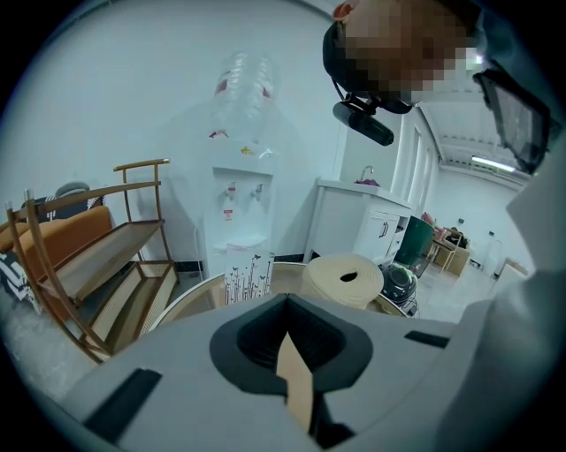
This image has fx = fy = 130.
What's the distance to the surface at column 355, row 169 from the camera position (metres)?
The camera is 1.269 m from the surface at column 355, row 169.
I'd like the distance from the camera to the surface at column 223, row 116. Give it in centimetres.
39.9 cm.
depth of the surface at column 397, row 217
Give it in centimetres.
It's roughly 92.4 cm from the lens.
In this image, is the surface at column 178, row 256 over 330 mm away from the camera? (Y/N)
Y
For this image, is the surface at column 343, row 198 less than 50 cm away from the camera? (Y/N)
N
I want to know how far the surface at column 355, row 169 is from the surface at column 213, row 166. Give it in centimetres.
That's roughly 138.9 cm.
